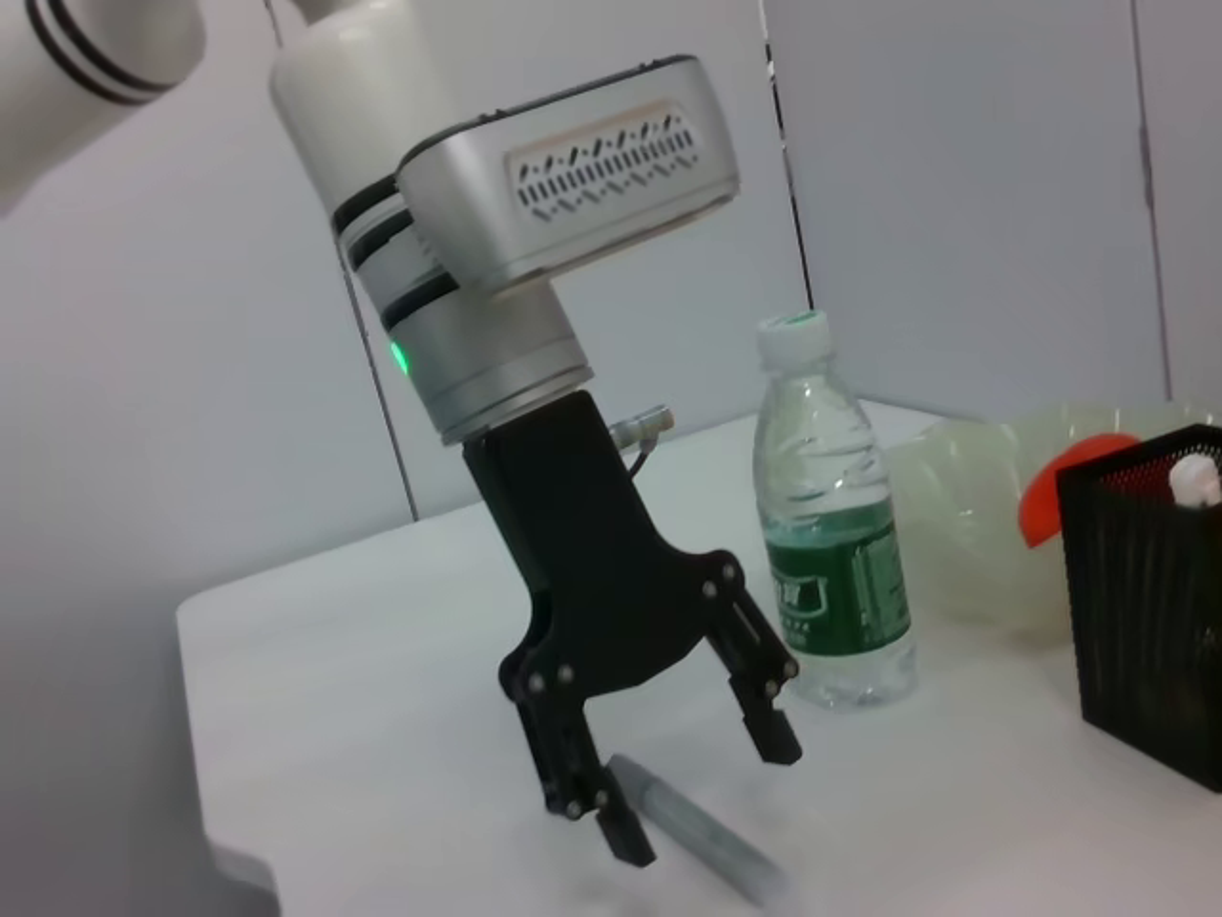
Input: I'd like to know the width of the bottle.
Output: 5.9 cm
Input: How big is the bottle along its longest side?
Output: 18.2 cm
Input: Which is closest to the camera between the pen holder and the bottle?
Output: the pen holder
